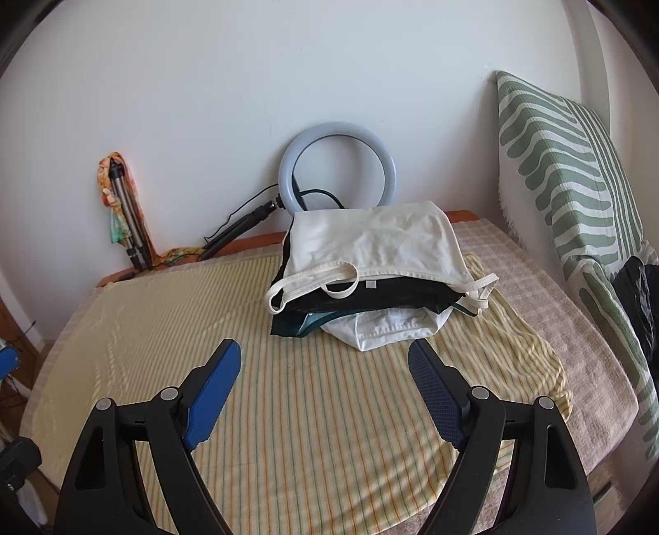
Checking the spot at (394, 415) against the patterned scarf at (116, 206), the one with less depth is the spot at (394, 415).
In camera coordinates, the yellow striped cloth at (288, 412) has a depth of 241 millimetres.
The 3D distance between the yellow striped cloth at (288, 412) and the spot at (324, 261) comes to 190 millimetres.
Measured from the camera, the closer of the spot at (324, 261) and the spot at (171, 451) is the spot at (171, 451).
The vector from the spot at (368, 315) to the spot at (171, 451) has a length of 285 millimetres.
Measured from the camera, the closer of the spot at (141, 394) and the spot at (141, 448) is the spot at (141, 448).
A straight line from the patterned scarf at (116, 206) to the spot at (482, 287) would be 757 millimetres long.
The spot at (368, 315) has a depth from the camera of 314 millimetres.
